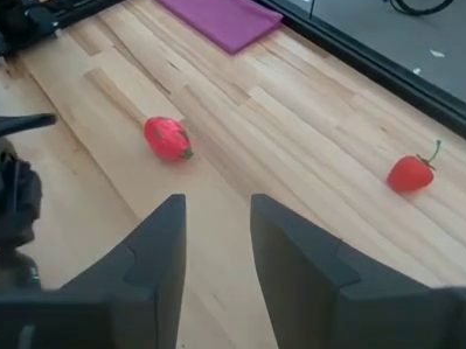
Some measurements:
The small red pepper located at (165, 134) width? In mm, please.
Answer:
47 millimeters
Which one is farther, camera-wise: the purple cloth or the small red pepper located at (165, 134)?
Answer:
The purple cloth
